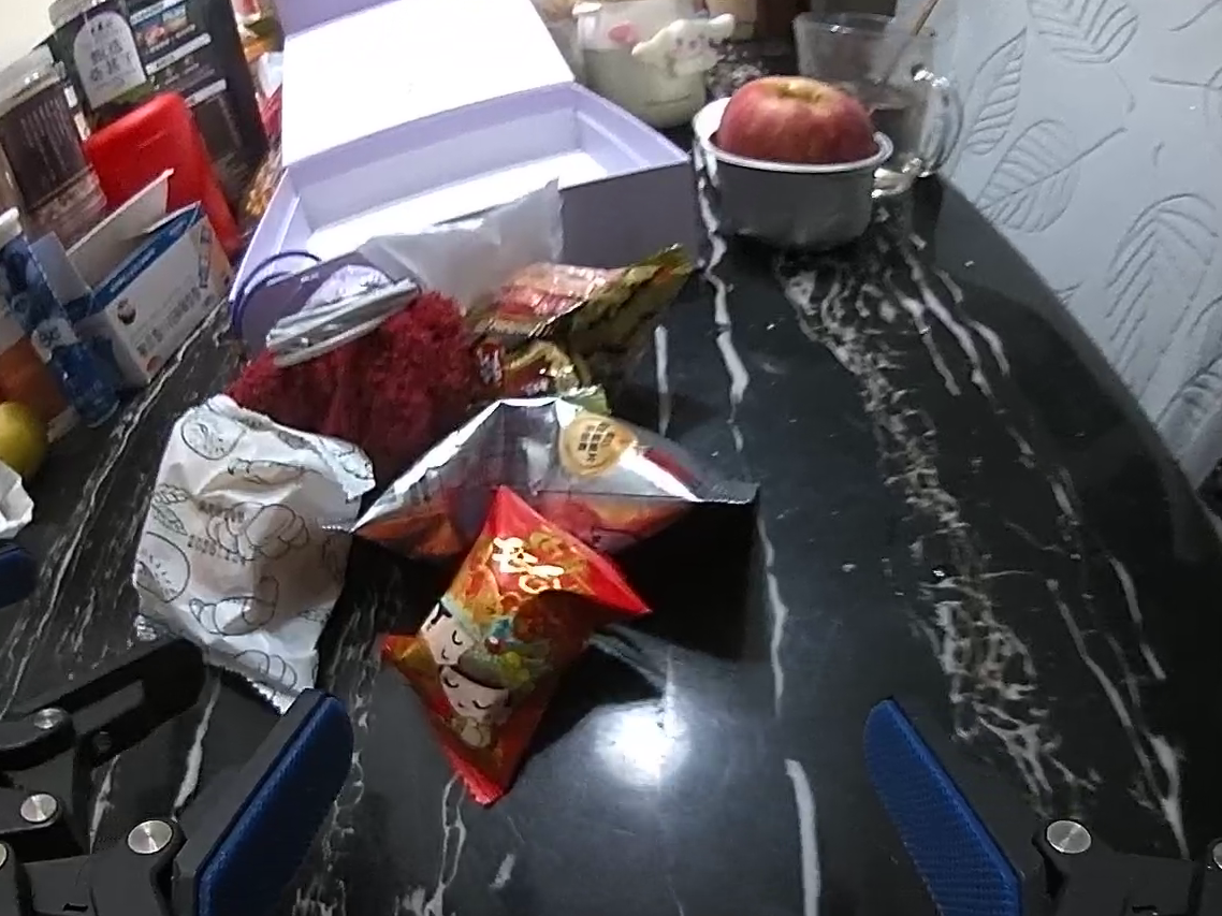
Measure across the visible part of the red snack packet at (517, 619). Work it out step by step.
True size ~ 6.1 cm
Opposite edges: (434, 726), (579, 541)
Size in the image = sqrt((579 - 434)**2 + (726 - 541)**2) = 235 px
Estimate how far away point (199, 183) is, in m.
0.378
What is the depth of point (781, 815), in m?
0.145
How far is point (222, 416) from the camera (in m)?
0.187
